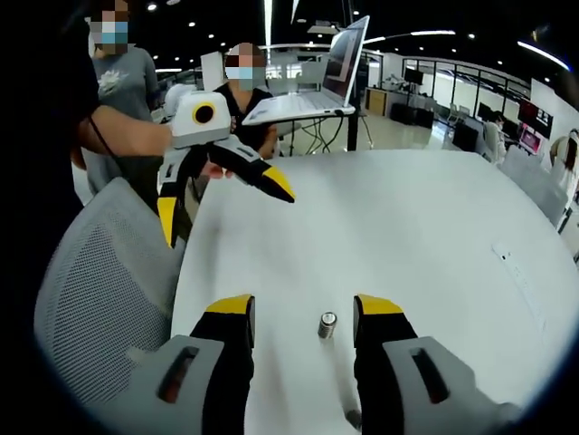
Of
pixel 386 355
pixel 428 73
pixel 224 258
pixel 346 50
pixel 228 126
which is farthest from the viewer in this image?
pixel 428 73

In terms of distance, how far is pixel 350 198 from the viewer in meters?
0.374

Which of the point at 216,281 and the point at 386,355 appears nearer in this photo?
the point at 386,355

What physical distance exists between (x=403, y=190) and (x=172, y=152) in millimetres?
441

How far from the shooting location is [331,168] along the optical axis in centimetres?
47.7

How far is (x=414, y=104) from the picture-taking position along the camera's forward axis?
3975mm

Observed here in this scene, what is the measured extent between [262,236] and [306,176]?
20.5 cm

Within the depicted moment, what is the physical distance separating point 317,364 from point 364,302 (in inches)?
5.00

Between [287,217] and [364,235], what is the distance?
136mm

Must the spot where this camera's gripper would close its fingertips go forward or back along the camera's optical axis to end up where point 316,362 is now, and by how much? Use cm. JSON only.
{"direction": "forward", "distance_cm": 3.1}

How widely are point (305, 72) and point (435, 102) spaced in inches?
155.18

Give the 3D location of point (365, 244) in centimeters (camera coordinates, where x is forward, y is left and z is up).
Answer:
(28.2, -10.5, -4.9)

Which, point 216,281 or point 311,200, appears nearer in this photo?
point 216,281

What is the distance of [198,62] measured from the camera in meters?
3.468

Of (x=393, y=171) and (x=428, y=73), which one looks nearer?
(x=393, y=171)

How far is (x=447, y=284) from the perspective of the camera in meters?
0.204

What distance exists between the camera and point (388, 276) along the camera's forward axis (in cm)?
23.3

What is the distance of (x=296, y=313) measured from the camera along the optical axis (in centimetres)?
20.6

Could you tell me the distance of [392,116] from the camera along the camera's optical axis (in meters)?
4.307

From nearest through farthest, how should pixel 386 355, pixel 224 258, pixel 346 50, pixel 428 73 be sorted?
pixel 386 355 → pixel 224 258 → pixel 346 50 → pixel 428 73

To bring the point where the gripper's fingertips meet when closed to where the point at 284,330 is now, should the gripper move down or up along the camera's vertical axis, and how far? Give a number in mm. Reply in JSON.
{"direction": "down", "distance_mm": 73}

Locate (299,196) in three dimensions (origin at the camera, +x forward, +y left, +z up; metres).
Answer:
(0.390, -0.003, 0.033)

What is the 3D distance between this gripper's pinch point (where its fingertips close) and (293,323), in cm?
9.6

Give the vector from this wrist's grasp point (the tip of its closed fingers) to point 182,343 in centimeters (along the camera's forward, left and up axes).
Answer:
(-7.3, 5.0, 0.9)

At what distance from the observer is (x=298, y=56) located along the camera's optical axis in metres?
3.978

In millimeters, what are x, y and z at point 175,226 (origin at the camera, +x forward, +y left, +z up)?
(147, 112, -12)

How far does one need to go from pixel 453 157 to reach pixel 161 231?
0.938 m
